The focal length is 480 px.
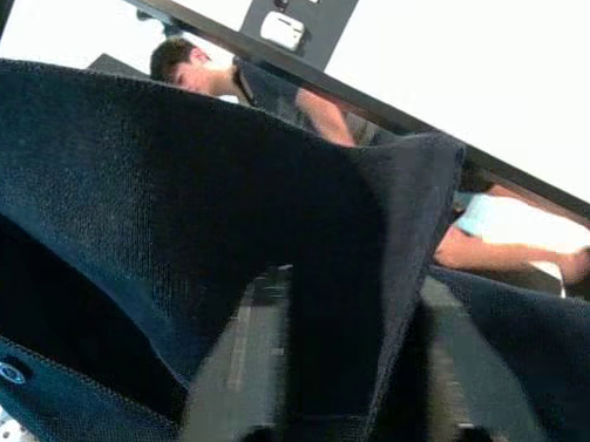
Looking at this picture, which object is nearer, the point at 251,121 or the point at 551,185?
the point at 251,121

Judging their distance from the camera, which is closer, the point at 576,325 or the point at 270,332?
the point at 270,332

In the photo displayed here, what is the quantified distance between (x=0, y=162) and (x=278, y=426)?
7.6 centimetres

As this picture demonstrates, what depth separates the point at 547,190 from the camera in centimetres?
101.0

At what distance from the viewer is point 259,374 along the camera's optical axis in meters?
0.069

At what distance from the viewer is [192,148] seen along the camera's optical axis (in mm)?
93

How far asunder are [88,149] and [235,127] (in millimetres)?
29

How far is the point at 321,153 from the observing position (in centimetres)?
10.2

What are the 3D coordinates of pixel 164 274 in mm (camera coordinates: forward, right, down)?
(92, -25, 10)

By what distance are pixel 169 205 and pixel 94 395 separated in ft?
0.150

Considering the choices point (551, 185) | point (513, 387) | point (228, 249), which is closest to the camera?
point (513, 387)

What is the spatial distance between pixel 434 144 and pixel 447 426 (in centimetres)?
5.4

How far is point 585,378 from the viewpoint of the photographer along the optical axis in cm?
10.5

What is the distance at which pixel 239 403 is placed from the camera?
65 mm

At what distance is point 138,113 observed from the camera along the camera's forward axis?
3.47 inches

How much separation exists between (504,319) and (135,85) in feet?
0.311

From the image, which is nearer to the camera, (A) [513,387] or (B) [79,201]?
(A) [513,387]

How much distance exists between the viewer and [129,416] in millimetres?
103

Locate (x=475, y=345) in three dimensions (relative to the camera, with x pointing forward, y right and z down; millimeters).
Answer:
(73, 28, 19)

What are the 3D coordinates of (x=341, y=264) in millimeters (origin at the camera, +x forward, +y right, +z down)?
(98, 10, 9)

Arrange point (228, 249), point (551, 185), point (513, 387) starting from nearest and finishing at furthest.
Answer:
point (513, 387) < point (228, 249) < point (551, 185)

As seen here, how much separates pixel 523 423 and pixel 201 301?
0.059 meters

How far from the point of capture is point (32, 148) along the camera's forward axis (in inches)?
3.72
